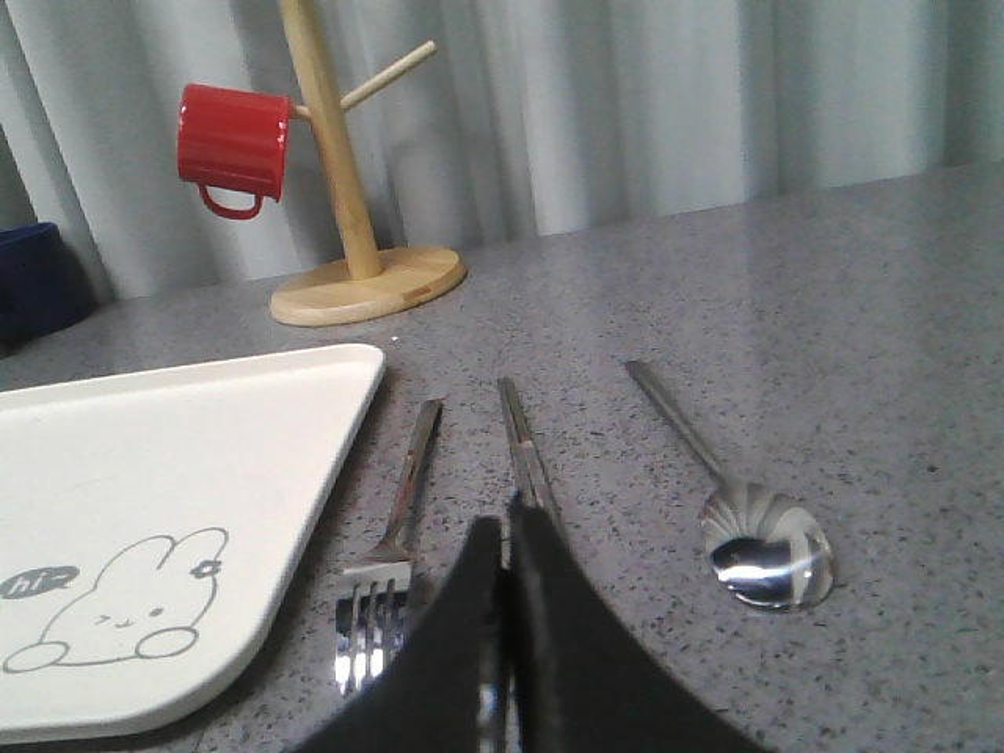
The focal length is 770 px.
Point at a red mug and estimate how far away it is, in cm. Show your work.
Pixel: (231, 129)
Endpoints: (178, 147), (284, 159)
Apparent size = √((284 - 178)² + (159 - 147)²) = 107 px
Physical size ≈ 6.7 cm
Distance from the camera = focal length · physical size / apparent size = 770 · 6.7 / 107 = 48.2 cm
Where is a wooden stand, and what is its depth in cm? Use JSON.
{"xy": [374, 283], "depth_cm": 57.0}
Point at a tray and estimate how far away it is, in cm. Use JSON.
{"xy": [165, 493], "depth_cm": 35.0}
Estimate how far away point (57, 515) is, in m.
0.348
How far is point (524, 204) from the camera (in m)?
0.657
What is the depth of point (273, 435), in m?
0.386
